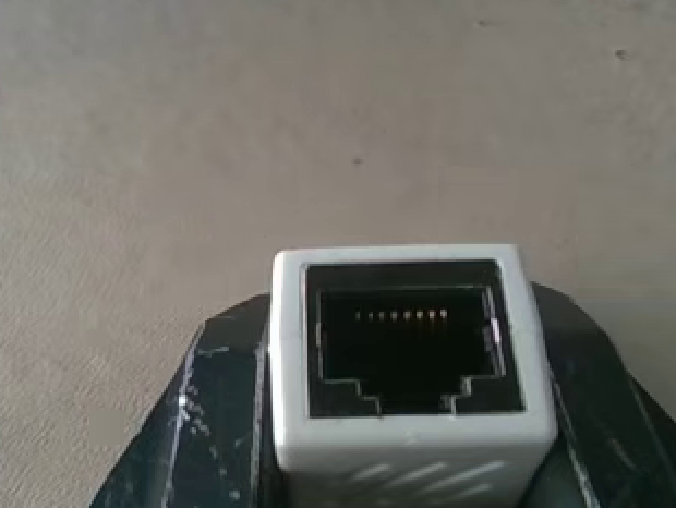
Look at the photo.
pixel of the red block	Not in frame.
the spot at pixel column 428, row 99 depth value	12.6 cm.
